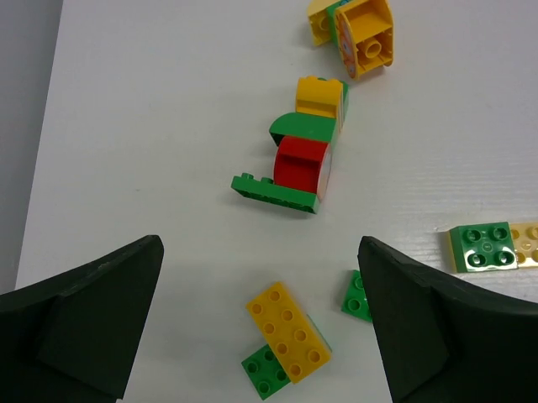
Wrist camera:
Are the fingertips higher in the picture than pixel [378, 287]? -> yes
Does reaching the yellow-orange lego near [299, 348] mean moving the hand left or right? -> right
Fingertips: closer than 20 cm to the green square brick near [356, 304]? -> yes
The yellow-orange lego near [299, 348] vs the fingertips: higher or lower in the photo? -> lower
